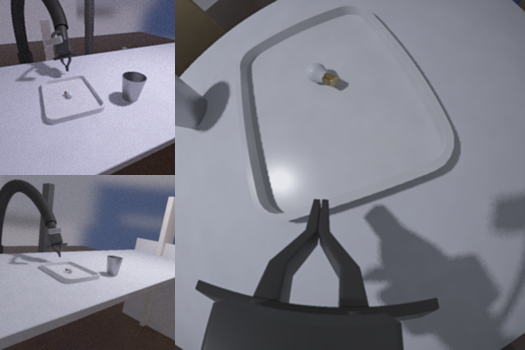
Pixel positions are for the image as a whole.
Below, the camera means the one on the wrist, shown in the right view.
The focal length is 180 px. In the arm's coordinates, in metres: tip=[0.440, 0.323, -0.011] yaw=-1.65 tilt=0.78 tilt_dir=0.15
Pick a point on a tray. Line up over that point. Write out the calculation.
Tray: at (338, 122)
Where the gripper would land, going straight down: (331, 205)
Gap right in the picture: about 0.000 m
Gap up in the picture: about 0.076 m
Picture right, in the arm's axes = (cos(yaw), sin(yaw)) = (cos(-1.65), sin(-1.65)) = (-0.079, -0.997)
Picture up, in the arm's axes = (-sin(yaw), cos(yaw)) = (0.997, -0.079)
Move = gap right * picture right + gap up * picture up = 0.000 * (-0.079, -0.997) + 0.076 * (0.997, -0.079) = (0.076, -0.006) m
Goal = tip + move = (0.440, 0.323) + (0.076, -0.006) = (0.516, 0.317) m
Distance to move = sqrt(0.076^2 + (-0.006)^2) = 0.076 m
Lined up before moving (within 0.02 m)? 0.076 >= 0.02, so no
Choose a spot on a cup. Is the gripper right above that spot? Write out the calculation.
Cup: at (175, 103)
Where the gripper would land, going straight down: (331, 205)
Gap right in the picture: about -0.208 m
Gap up in the picture: about 0.115 m
Picture right, in the arm's axes = (cos(yaw), sin(yaw)) = (cos(-1.65), sin(-1.65)) = (-0.079, -0.997)
Picture up, in the arm's axes = (-sin(yaw), cos(yaw)) = (0.997, -0.079)
Move = gap right * picture right + gap up * picture up = -0.208 * (-0.079, -0.997) + 0.115 * (0.997, -0.079) = (0.131, 0.198) m
Goal = tip + move = (0.440, 0.323) + (0.131, 0.198) = (0.571, 0.521) m
Distance to move = sqrt(0.131^2 + 0.198^2) = 0.237 m
Lined up (within 0.02 m)? 0.237 >= 0.02, so no
